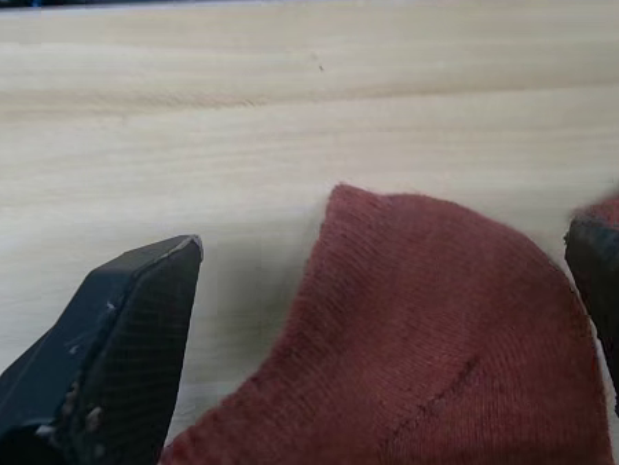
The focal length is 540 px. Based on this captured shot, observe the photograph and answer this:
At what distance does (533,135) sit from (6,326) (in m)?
0.138

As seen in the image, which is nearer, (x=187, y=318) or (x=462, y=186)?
(x=187, y=318)

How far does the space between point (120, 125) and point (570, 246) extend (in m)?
0.116

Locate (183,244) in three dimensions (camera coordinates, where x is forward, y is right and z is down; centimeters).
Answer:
(9.5, -2.1, 0.2)

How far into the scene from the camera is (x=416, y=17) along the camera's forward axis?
16.1cm

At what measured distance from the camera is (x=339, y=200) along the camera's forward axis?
0.431ft

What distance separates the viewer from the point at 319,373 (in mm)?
107

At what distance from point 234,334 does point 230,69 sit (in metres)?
0.078

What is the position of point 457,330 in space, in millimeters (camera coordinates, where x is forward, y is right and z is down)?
(113, 31, 20)

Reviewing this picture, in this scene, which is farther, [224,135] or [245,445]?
[224,135]

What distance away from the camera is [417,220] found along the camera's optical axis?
129mm

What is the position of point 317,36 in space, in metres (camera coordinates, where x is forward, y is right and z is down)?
(0.159, 0.002, -0.058)

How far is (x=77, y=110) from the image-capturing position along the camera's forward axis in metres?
0.150

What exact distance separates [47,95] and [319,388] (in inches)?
4.34

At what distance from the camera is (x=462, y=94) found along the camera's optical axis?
0.150 m

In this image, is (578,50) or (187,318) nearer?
(187,318)

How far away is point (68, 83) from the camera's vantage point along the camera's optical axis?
6.04 inches

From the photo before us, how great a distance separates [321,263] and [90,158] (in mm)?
69

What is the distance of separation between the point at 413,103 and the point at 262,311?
0.072m

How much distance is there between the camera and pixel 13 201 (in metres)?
0.140

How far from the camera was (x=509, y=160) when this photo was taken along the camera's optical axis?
138 millimetres
